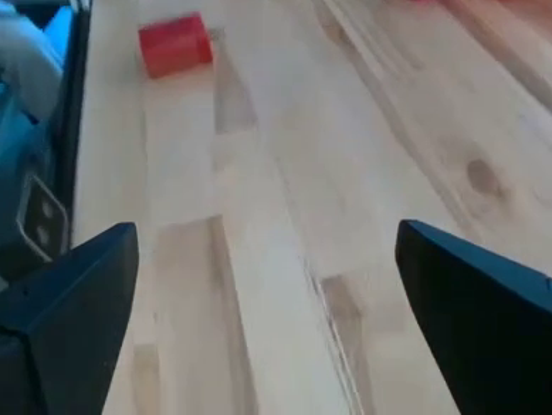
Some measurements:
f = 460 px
Operator: how far forward must the claw go to be level with the red block seen at [175, 46]
Reply in plain English.
Robot: Close to 28.5 centimetres.
Operator: The gripper needs to line up with the red block seen at [175, 46]; what side-to-side move does that take? Reply in plain English.
Robot: Close to 5.9 centimetres to the left.
Operator: Given the wrist camera frame, should the end effector be moved up or down to point directly at the red block seen at [175, 46]? Reply in plain English.
Robot: The gripper should go up.
